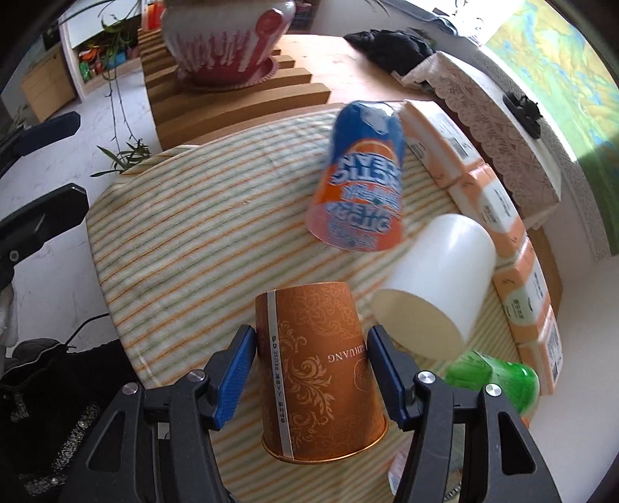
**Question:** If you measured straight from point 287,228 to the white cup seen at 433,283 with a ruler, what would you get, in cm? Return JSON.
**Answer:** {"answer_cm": 11.2}

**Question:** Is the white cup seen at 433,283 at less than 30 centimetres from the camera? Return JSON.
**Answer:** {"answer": true}

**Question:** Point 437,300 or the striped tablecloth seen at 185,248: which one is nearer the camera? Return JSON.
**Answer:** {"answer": "point 437,300"}

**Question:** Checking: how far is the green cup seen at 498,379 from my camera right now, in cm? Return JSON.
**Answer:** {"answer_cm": 13.3}

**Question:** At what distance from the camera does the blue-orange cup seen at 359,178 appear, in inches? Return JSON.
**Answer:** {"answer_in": 5.3}

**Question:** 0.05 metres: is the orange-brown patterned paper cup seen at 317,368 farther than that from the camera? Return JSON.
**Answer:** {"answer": true}

